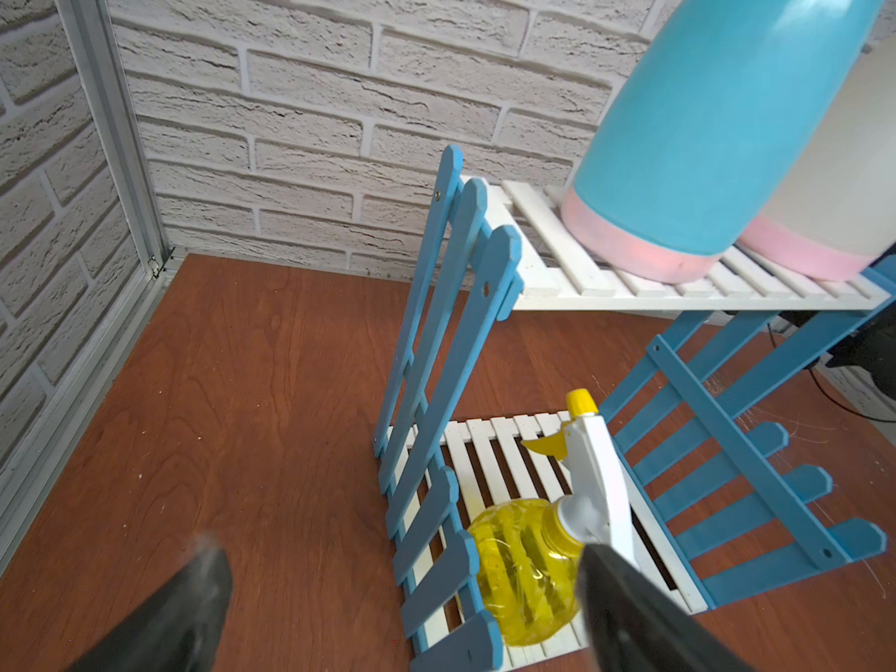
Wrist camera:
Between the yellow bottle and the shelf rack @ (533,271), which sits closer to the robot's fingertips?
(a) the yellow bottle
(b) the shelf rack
b
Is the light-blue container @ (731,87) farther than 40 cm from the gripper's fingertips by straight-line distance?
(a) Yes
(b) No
b
